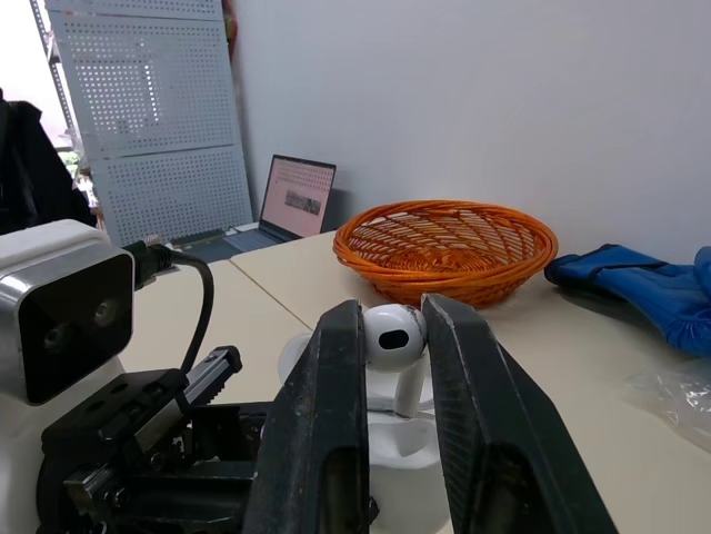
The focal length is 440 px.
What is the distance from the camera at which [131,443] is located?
126 millimetres

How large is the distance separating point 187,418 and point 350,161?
2.975 ft

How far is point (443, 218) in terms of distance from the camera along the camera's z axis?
655 mm

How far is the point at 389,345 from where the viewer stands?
9.4 centimetres

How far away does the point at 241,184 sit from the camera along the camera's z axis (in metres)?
1.556

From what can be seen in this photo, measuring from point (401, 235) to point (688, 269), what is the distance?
0.347m

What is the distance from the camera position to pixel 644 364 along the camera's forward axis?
1.342 ft

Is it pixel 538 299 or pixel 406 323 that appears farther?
pixel 538 299

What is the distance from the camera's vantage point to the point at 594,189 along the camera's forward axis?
56.4 centimetres

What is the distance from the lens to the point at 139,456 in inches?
5.04

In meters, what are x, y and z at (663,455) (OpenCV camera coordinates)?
(0.223, 0.135, 0.313)

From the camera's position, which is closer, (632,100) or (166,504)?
(166,504)

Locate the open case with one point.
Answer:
[391,444]

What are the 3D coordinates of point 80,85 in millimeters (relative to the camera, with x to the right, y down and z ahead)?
(-793, -529, 1230)

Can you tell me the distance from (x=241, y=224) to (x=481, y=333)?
160.2 centimetres

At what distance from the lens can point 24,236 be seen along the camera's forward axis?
126 mm

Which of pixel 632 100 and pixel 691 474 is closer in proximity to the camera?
pixel 691 474

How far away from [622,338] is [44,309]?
49.3 centimetres
